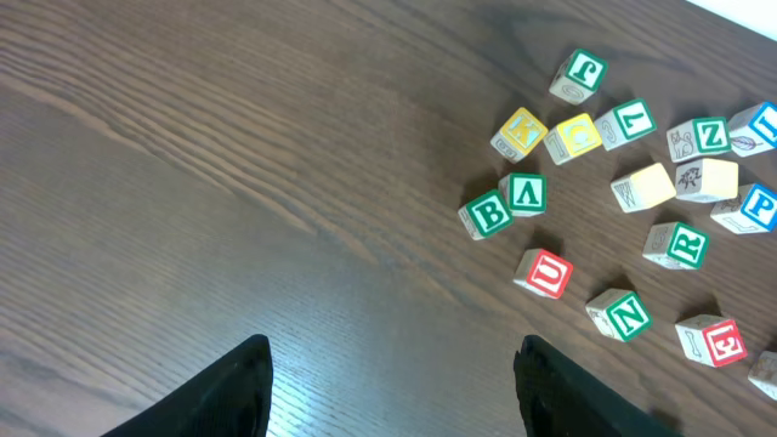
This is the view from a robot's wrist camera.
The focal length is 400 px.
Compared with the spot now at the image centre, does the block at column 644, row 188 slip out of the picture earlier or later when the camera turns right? later
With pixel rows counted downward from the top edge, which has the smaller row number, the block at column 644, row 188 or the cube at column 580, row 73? the cube
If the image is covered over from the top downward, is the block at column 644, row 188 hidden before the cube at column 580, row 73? no
